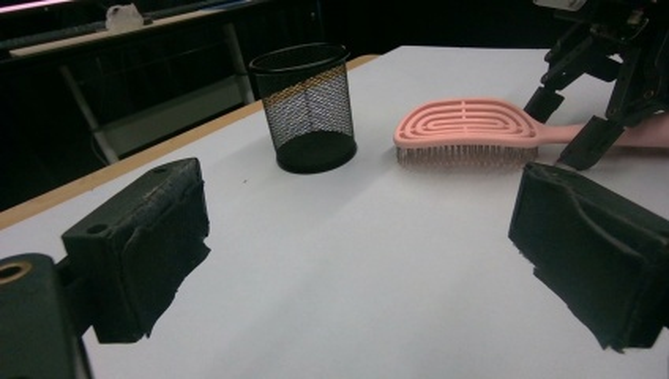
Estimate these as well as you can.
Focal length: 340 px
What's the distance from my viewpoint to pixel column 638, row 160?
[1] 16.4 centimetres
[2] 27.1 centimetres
[2] 27.1 centimetres
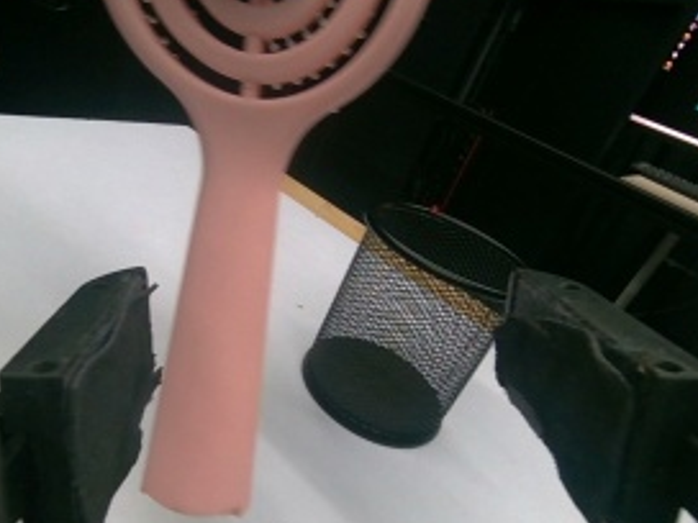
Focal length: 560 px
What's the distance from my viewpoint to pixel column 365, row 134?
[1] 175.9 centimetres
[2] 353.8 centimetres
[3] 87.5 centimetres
[1] 175.9 centimetres
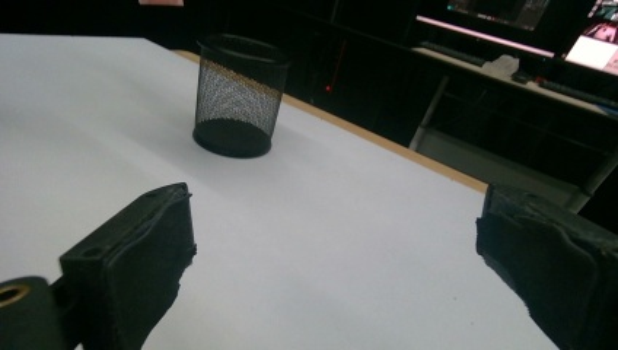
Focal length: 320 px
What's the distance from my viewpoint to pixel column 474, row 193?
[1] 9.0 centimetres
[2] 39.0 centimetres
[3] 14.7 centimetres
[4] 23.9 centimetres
[2] 39.0 centimetres
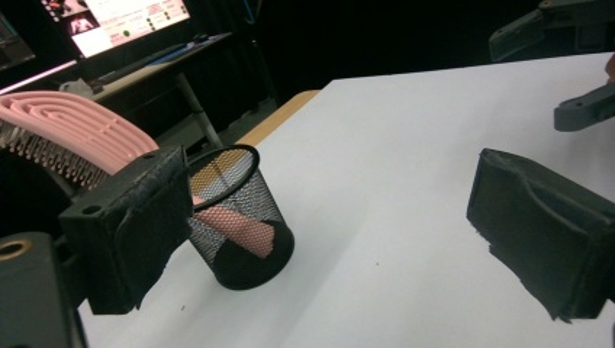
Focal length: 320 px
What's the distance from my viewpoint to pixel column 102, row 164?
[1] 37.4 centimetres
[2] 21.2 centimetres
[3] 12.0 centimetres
[2] 21.2 centimetres
